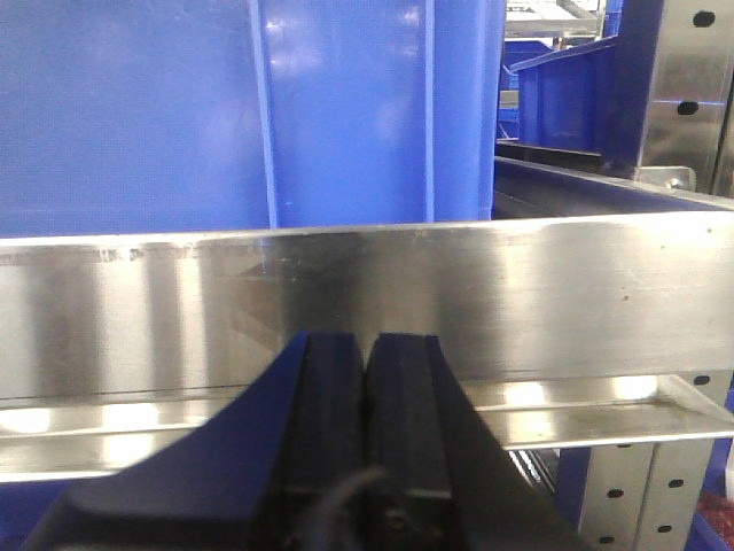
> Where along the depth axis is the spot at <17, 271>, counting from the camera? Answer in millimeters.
It's about 186 mm away.
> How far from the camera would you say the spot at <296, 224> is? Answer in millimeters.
Looks like 212 mm.
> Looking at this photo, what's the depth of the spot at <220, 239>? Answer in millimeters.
184 mm or so.
